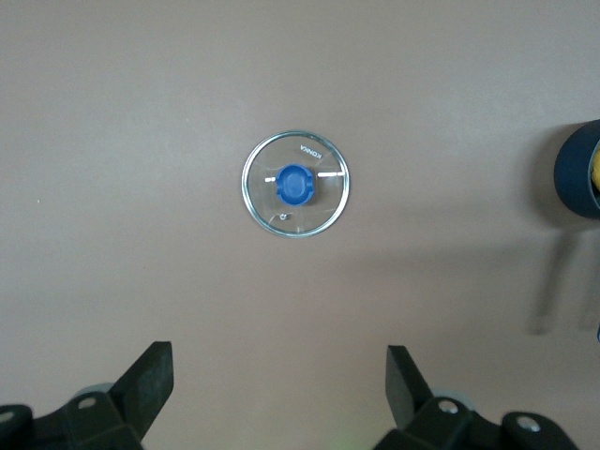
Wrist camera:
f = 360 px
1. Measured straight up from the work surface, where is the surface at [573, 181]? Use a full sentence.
Measured up from the work surface, the surface at [573, 181] is at 52 millimeters.
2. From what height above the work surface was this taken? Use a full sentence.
The lens's height over the work surface is 597 millimeters.
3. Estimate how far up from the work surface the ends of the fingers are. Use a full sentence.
The tool tip's height over the work surface is 443 millimeters.
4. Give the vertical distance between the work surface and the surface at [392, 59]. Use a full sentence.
Relative to the work surface, the height of the surface at [392, 59] is 0 millimeters.
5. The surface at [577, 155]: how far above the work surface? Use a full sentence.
Relative to the work surface, the height of the surface at [577, 155] is 55 millimeters.
